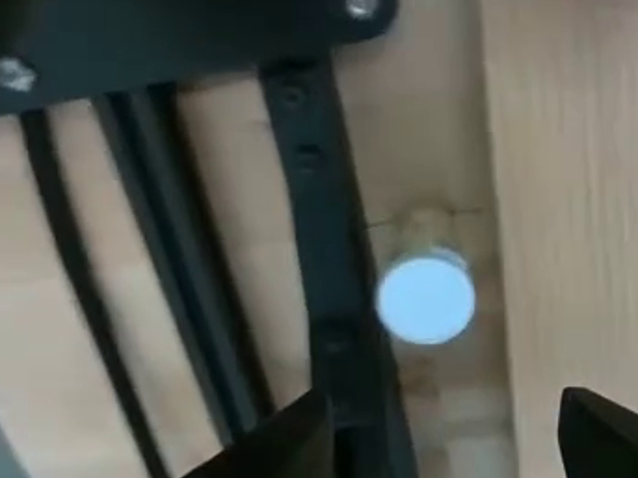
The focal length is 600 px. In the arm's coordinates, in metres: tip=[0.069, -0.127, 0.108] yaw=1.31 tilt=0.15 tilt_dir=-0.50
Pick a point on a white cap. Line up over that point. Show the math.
White cap: at (425, 287)
Spot straight below the gripper: (437, 281)
Gap right in the picture ≈ -0.004 m
Gap up in the picture ≈ -0.002 m
Picture right, in the arm's axes = (cos(yaw), sin(yaw)) = (cos(1.31), sin(1.31)) = (0.258, 0.966)
Picture up, in the arm's axes = (-sin(yaw), cos(yaw)) = (-0.966, 0.258)
Move = gap right * picture right + gap up * picture up = -0.004 * (0.258, 0.966) + (-0.002) * (-0.966, 0.258) = (0.001, -0.004) m
New position = tip + move = (0.069, -0.127) + (0.001, -0.004) = (0.070, -0.131) m
Length of the move = sqrt(0.001^2 + (-0.004)^2) = 0.004 m
Lined up already (within 0.02 m)? 0.004 < 0.02, so yes
